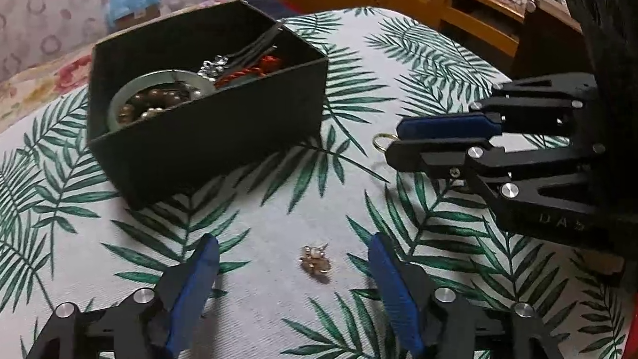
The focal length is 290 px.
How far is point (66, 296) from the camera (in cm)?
10.6
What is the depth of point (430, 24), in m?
1.081
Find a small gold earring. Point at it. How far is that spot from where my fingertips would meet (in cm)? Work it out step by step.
Where the fingertips would meet: at (293, 240), depth ≈ 13.1 cm
Small gold earring: at (316, 259), depth ≈ 12.8 cm
Forward = object depth − fingertip depth = 12.8 − 13.1 = -0.3 cm
Right of the fingertips ≈ 1.0 cm
Down from the fingertips ≈ 0.9 cm
Total distance = √(forward² + right² + down²) = √((-0.3)² + 1.0² + 0.9²) = 1.4 cm
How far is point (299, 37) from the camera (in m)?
0.161
